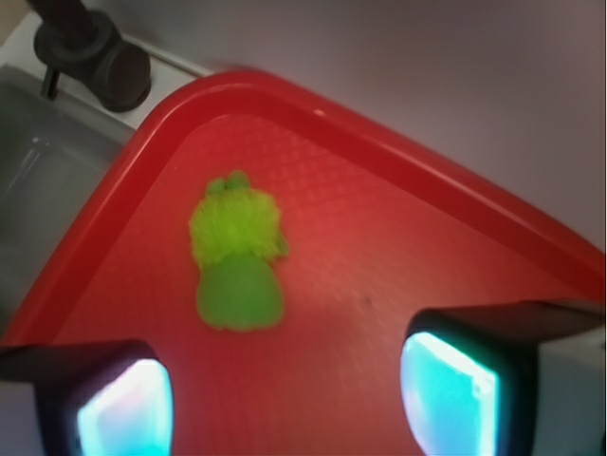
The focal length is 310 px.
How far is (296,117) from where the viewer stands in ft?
0.55

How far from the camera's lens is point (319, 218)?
0.529 ft

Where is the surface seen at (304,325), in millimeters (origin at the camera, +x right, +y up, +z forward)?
(8, -45, 151)

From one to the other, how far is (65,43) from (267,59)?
10.3 centimetres

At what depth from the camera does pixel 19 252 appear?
211 millimetres

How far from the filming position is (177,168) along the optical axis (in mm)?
170

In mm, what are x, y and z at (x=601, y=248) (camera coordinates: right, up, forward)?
(160, -8, 143)

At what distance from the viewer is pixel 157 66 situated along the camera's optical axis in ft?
0.62

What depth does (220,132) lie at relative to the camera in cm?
17.3

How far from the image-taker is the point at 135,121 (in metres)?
0.18

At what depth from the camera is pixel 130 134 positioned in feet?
0.60

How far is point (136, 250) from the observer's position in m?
0.16

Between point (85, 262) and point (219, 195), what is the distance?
80 millimetres

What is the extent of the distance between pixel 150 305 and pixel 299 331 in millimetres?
76

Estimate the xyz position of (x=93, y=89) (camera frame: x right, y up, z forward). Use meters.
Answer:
(-0.108, 0.079, 0.165)

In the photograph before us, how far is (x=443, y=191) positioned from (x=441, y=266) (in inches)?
1.48

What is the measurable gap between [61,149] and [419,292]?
252 millimetres

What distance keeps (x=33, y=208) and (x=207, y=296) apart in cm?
17.9
